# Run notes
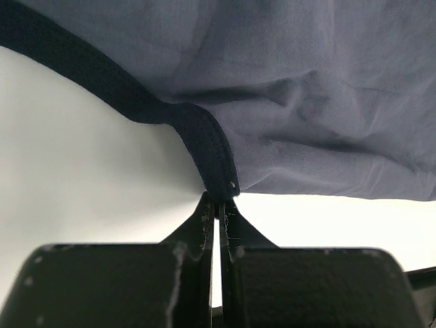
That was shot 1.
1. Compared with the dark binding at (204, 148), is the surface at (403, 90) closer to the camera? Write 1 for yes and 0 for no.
0
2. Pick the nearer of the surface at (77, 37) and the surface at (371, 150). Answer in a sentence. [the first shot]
The surface at (77, 37) is nearer the lens.
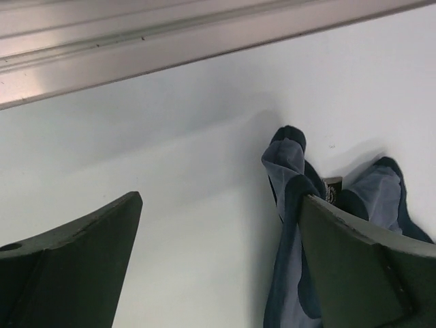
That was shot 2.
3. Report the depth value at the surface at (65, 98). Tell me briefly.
0.163 m or so.
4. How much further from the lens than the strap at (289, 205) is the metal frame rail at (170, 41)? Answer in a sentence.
That's about 0.029 m.
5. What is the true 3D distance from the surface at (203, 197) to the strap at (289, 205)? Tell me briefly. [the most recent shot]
About 0.082 m, straight-line.
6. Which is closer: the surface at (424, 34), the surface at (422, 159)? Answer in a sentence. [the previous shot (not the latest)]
That would be the surface at (424, 34).
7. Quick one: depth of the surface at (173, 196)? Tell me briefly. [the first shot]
Roughly 0.150 m from the viewpoint.
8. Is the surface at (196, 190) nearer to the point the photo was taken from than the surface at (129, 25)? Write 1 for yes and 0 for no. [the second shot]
0
